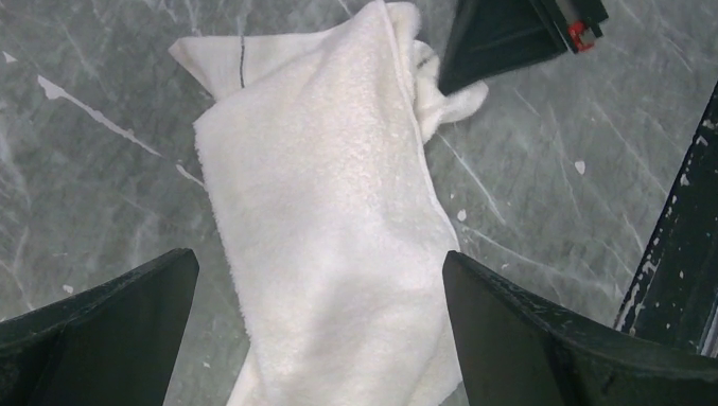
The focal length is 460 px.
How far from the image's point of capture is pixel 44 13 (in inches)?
12.19

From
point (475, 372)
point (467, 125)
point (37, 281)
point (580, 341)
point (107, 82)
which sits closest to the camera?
point (580, 341)

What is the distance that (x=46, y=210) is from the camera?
280 mm

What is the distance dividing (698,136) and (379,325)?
317 millimetres

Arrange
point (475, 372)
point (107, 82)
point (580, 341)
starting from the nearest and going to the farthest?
point (580, 341)
point (475, 372)
point (107, 82)

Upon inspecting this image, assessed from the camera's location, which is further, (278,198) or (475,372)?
(278,198)

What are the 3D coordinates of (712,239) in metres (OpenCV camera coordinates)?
(0.272, 0.028, 0.364)

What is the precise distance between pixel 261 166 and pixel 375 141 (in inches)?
2.95

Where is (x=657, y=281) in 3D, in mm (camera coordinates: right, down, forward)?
(221, 58, 347)

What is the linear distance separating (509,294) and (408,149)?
0.658ft

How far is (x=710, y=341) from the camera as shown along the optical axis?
13.38 inches

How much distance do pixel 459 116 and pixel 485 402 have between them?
0.861ft

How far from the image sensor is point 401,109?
30.1cm

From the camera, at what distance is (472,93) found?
13.37 inches

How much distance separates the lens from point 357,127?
286 mm

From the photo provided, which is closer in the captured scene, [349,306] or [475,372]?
[475,372]

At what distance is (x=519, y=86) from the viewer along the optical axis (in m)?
0.366

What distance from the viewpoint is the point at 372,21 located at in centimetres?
30.5

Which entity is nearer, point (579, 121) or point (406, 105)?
point (406, 105)

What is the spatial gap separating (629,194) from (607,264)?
0.060 metres

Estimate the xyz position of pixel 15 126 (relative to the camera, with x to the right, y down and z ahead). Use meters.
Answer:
(-0.227, -0.051, 0.288)

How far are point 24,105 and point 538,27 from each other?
1.074 feet

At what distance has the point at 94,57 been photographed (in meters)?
0.309
